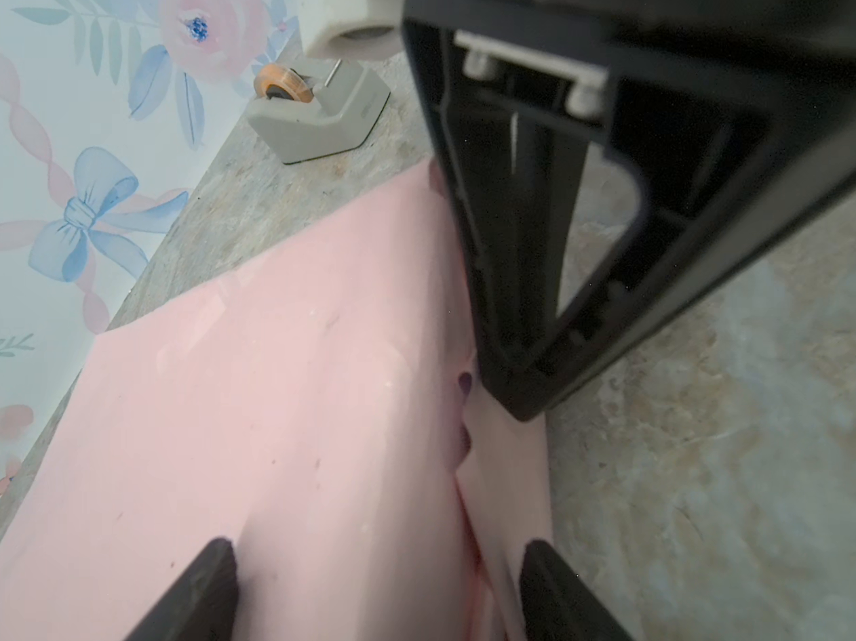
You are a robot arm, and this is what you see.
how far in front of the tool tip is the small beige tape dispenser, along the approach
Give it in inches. 11.5in from the fingertips.
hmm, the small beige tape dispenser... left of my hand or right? Confirmed: left.
